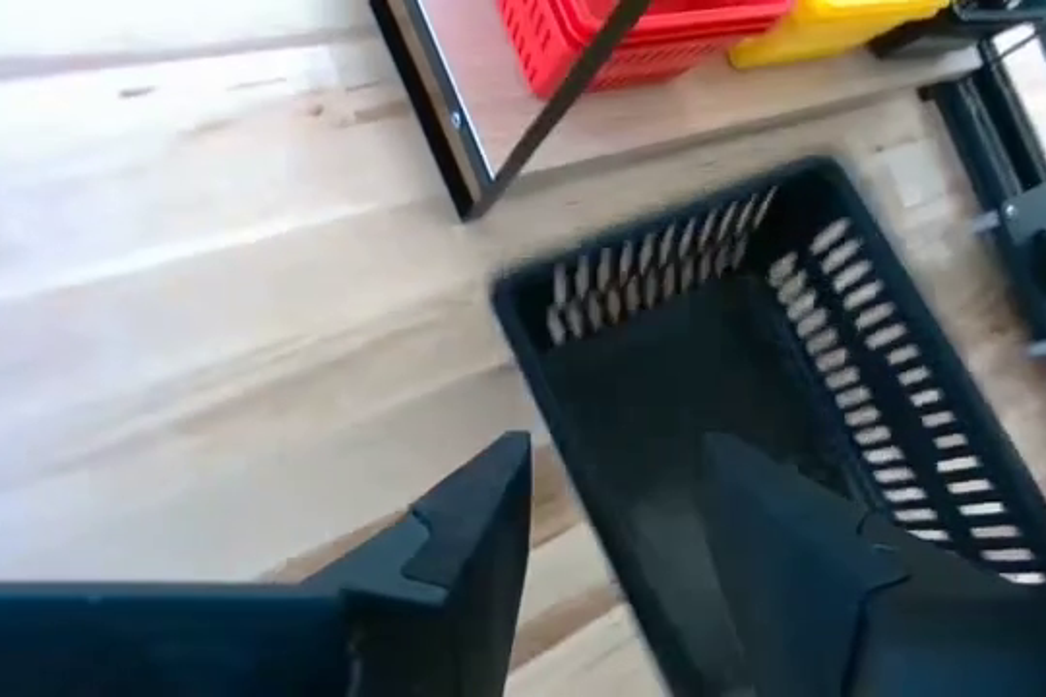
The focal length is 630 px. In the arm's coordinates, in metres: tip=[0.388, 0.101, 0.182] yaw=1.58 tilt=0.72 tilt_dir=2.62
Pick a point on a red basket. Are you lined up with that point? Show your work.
Red basket: at (667, 57)
Going straight down, the gripper lands at: (418, 497)
Error right in the picture ≈ 0.091 m
Error up in the picture ≈ 0.205 m
Picture right, in the arm's axes = (cos(yaw), sin(yaw)) = (cos(1.58), sin(1.58)) = (-0.009, 1.000)
Picture up, in the arm's axes = (-sin(yaw), cos(yaw)) = (-1.000, -0.009)
Move = error right × picture right + error up × picture up = 0.091 × (-0.009, 1.000) + 0.205 × (-1.000, -0.009) = (-0.206, 0.089) m
New position = tip + move = (0.388, 0.101) + (-0.206, 0.089) = (0.182, 0.190) m
Length of the move = √((-0.206)² + 0.089²) = 0.224 m
Lined up (within 0.02 m)? 0.224 ≥ 0.02, so no
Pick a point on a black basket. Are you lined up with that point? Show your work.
Black basket: at (731, 320)
Going straight down, the gripper lands at: (418, 497)
Error right in the picture ≈ 0.175 m
Error up in the picture ≈ 0.104 m
Picture right, in the arm's axes = (cos(yaw), sin(yaw)) = (cos(1.58), sin(1.58)) = (-0.009, 1.000)
Picture up, in the arm's axes = (-sin(yaw), cos(yaw)) = (-1.000, -0.009)
Move = error right × picture right + error up × picture up = 0.175 × (-0.009, 1.000) + 0.104 × (-1.000, -0.009) = (-0.106, 0.174) m
New position = tip + move = (0.388, 0.101) + (-0.106, 0.174) = (0.282, 0.275) m
Length of the move = √((-0.106)² + 0.174²) = 0.204 m
Lined up (within 0.02 m)? 0.204 ≥ 0.02, so no
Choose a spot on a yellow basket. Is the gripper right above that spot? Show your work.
Yellow basket: at (843, 30)
Going straight down, the gripper lands at: (418, 497)
Error right in the picture ≈ 0.207 m
Error up in the picture ≈ 0.259 m
Picture right, in the arm's axes = (cos(yaw), sin(yaw)) = (cos(1.58), sin(1.58)) = (-0.009, 1.000)
Picture up, in the arm's axes = (-sin(yaw), cos(yaw)) = (-1.000, -0.009)
Move = error right × picture right + error up × picture up = 0.207 × (-0.009, 1.000) + 0.259 × (-1.000, -0.009) = (-0.261, 0.205) m
New position = tip + move = (0.388, 0.101) + (-0.261, 0.205) = (0.127, 0.306) m
Length of the move = √((-0.261)² + 0.205²) = 0.332 m
Lined up (within 0.02 m)? 0.332 ≥ 0.02, so no
